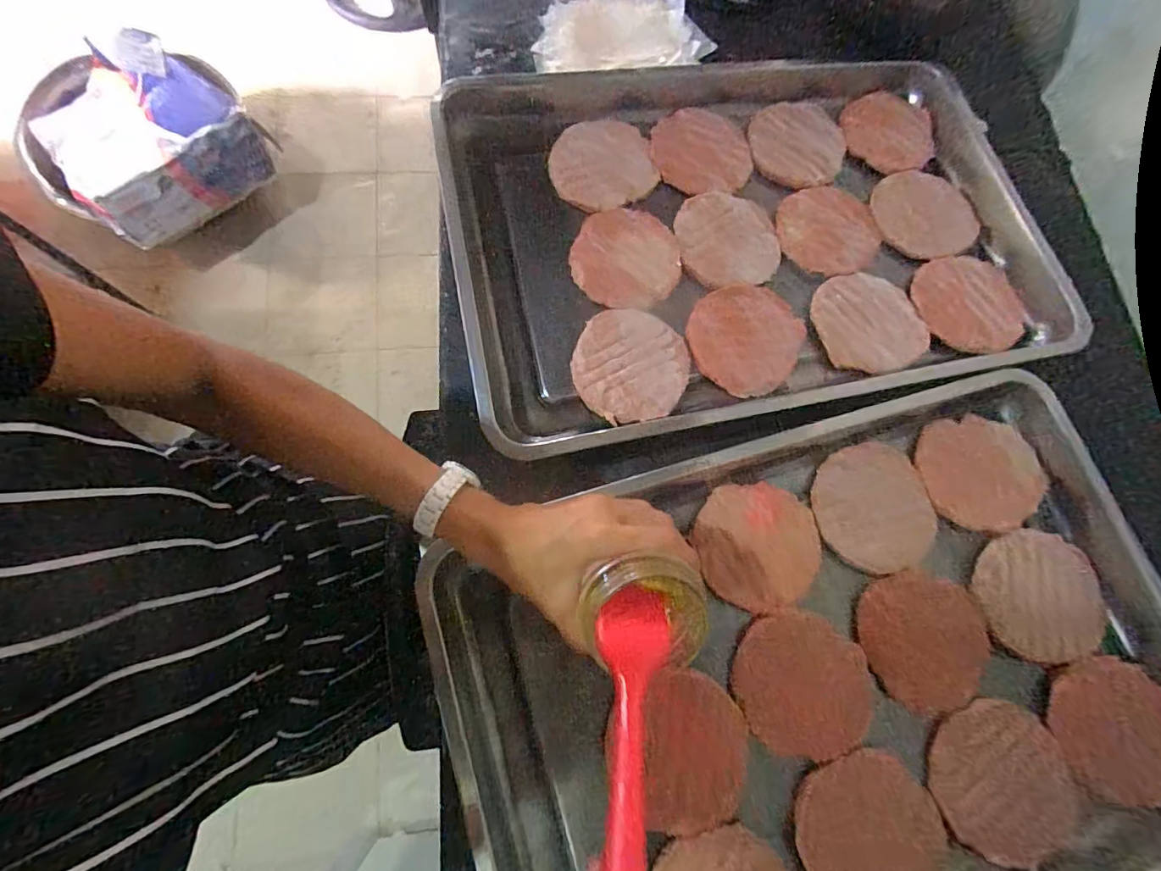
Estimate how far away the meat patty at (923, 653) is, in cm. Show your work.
Endpoints: (923, 570), (923, 715)
True size ≈ 12.4 cm
Size in the image = 715 - 570 = 145 px
Focal length ≈ 500 px
Depth = focal length · true size / size in the image = 500 · 12.4 / 145 = 42.8 cm
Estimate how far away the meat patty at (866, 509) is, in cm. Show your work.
Endpoints: (874, 441), (874, 575)
True size ≈ 12.2 cm
Size in the image = 575 - 441 = 134 px
Depth = focal length · true size / size in the image = 500 · 12.2 / 134 = 45.5 cm
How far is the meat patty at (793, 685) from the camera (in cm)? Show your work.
Endpoints: (804, 611), (804, 760)
True size ≈ 12.3 cm
Size in the image = 760 - 611 = 149 px
Depth = focal length · true size / size in the image = 500 · 12.3 / 149 = 41.3 cm
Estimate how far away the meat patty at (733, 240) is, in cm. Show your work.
Endpoints: (675, 238), (778, 239)
True size ≈ 10.8 cm
Size in the image = √((778 - 675)² + (239 - 238)²) = 103 px
Depth = focal length · true size / size in the image = 500 · 10.8 / 103 = 52.4 cm
